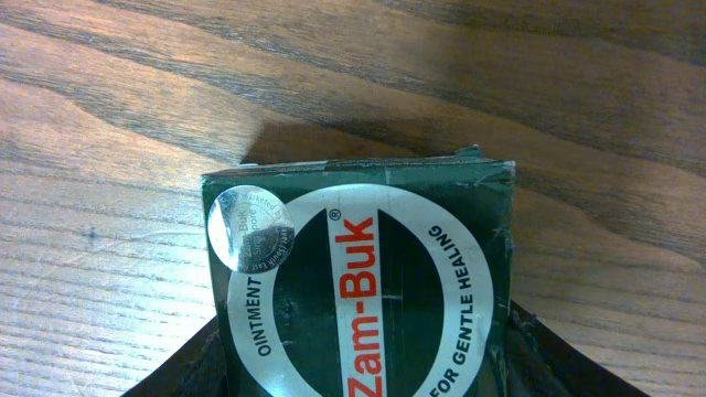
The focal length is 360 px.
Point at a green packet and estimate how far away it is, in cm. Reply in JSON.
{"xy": [361, 244], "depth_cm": 7.1}
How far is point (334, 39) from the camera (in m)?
0.09
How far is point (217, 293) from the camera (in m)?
0.07
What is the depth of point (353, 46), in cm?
9.0
